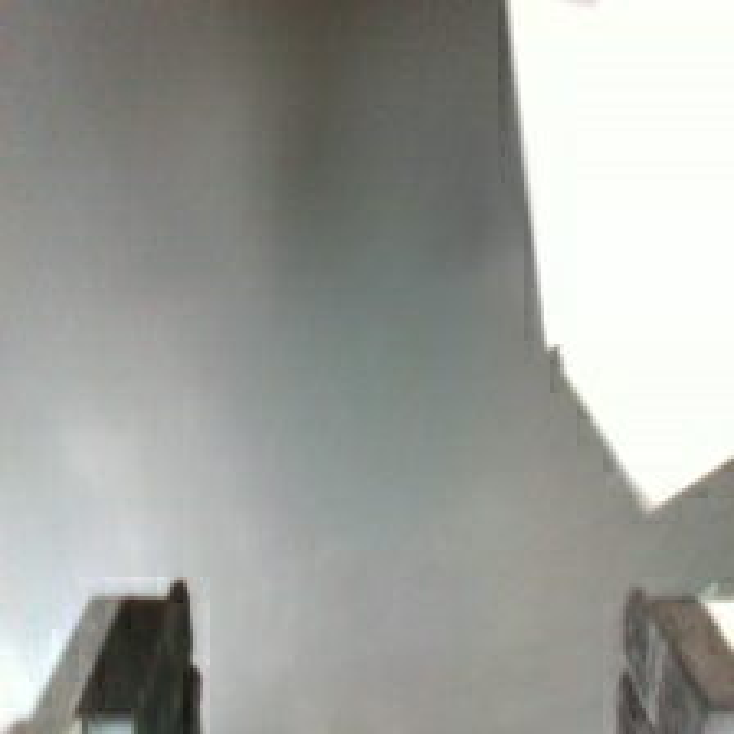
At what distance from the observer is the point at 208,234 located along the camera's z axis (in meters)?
0.111

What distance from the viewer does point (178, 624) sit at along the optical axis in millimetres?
79

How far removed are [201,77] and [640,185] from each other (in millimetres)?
96

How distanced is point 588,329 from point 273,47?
0.080m

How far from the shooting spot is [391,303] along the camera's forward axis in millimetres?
118

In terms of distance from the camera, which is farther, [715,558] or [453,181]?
[715,558]

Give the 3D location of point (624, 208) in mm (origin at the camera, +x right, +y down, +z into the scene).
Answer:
(57, -20, 118)

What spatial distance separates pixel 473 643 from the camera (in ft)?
0.459

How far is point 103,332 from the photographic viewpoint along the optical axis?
0.113 metres

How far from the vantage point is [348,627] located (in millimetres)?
135

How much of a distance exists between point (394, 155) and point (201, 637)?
3.27 inches

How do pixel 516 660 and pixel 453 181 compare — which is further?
pixel 516 660

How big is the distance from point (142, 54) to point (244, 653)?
84mm

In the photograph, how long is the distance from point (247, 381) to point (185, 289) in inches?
0.69

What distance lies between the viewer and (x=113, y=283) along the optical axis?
0.111 meters

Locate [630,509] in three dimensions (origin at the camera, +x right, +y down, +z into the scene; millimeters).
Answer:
(67, 22, 135)

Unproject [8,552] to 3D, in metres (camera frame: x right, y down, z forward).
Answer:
(-0.086, 0.025, 0.122)

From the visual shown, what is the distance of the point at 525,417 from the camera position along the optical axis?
0.416 ft

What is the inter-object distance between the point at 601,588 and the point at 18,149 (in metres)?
0.149

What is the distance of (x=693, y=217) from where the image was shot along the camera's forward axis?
120mm

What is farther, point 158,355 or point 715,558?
point 715,558
